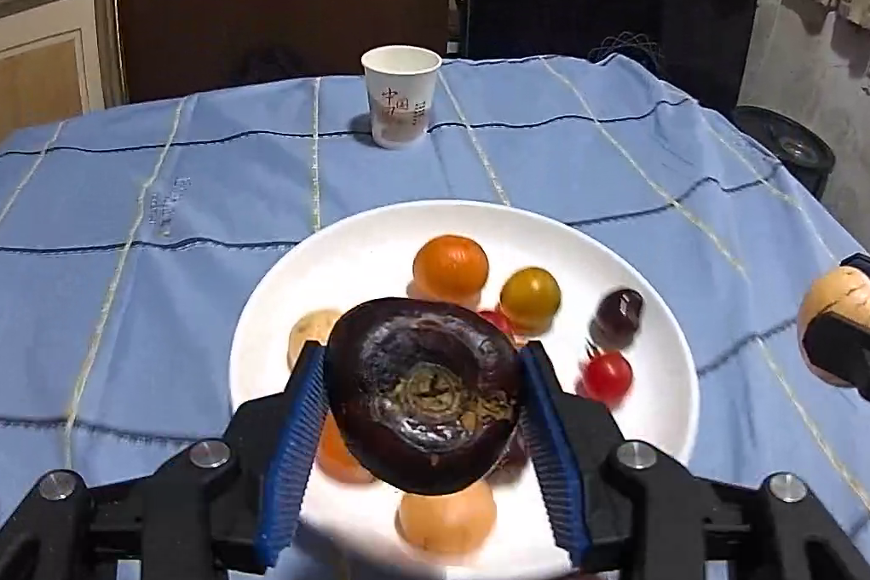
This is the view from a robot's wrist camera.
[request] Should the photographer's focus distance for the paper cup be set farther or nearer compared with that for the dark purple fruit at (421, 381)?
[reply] farther
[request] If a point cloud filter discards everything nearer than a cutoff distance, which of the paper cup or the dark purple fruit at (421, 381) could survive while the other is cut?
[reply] the paper cup
